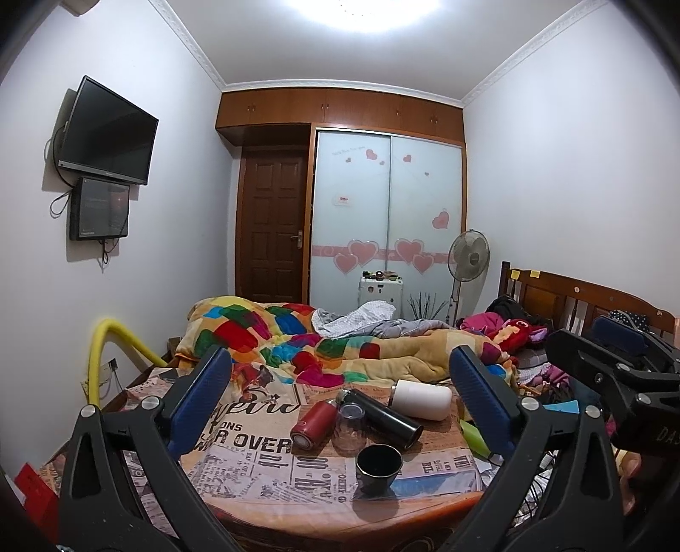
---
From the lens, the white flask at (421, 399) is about five hundred seven millimetres away.
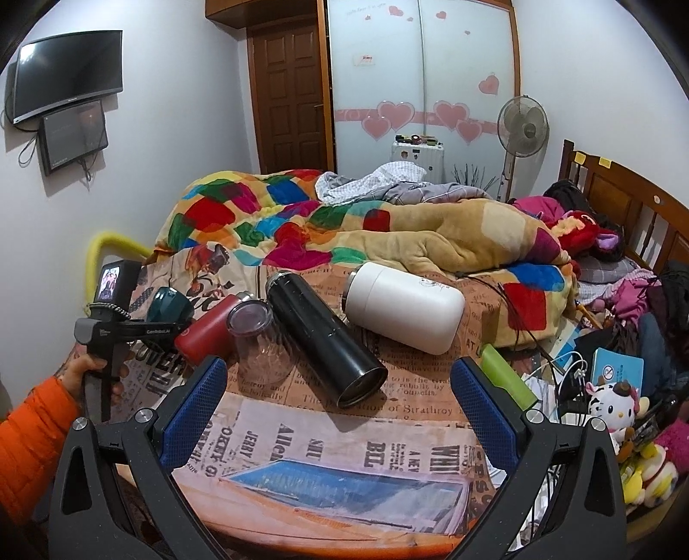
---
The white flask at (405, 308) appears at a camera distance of two hundred eighty-five millimetres.
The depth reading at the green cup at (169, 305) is three hundred thirty-nine millimetres.
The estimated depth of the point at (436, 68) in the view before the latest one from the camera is one thousand six hundred thirty millimetres.
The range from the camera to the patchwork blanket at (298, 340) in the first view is one thousand one hundred twenty millimetres.
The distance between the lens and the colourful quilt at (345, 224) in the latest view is seven hundred eighty-four millimetres.
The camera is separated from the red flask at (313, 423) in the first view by four hundred forty-six millimetres.
